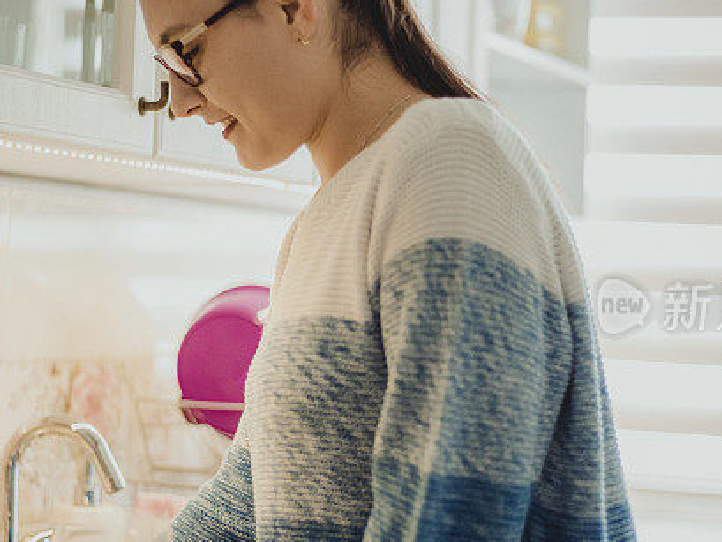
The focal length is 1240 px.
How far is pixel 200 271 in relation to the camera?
2190mm

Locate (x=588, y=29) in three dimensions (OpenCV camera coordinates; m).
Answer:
(0.51, -0.54, 2.85)

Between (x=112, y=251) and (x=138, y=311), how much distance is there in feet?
0.40

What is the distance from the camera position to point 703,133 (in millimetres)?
2793

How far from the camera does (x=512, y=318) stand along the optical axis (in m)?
0.80

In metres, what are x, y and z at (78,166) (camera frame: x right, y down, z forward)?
(-0.38, -0.14, 1.64)

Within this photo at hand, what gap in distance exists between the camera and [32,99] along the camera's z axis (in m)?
1.29

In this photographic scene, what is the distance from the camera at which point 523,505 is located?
80 centimetres

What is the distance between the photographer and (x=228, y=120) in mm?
1119

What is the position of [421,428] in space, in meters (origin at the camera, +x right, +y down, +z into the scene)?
(0.04, 0.10, 0.79)

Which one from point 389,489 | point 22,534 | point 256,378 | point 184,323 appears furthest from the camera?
point 184,323

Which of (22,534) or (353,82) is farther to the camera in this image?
(22,534)

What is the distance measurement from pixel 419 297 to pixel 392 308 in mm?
28

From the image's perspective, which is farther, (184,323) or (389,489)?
(184,323)

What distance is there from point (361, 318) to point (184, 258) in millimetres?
1326

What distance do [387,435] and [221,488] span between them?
1.33 ft

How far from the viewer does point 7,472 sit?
1.46 m

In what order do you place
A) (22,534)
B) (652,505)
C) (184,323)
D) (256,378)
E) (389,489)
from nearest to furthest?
(389,489) < (256,378) < (22,534) < (184,323) < (652,505)

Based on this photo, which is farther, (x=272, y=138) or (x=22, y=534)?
(x=22, y=534)

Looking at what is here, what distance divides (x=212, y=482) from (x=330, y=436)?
1.16 ft

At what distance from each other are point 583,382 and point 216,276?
1.45 meters

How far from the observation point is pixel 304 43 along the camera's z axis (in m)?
1.02

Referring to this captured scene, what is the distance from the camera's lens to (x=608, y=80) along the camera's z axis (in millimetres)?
2867
